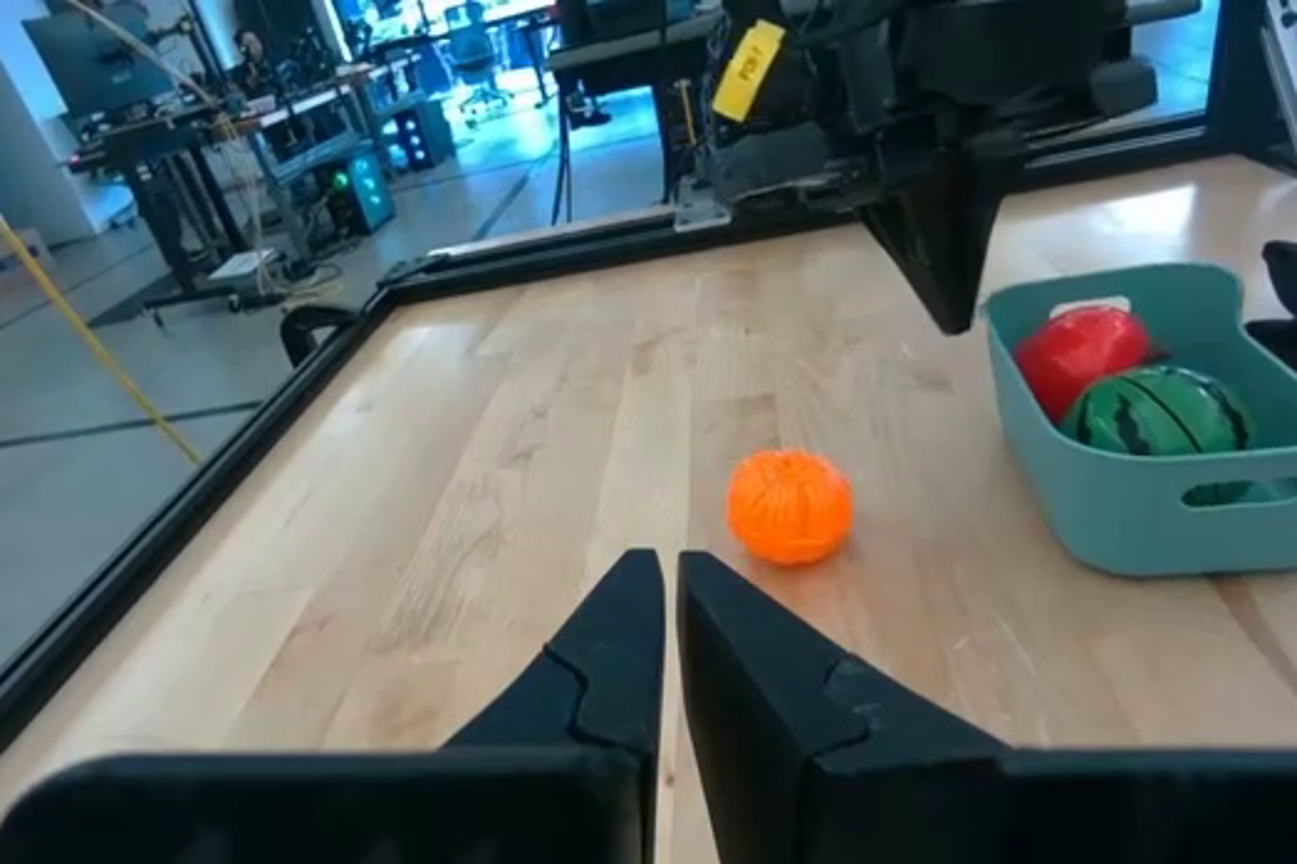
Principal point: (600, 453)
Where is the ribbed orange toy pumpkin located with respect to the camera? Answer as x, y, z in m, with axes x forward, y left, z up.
[0.324, -0.076, -0.016]
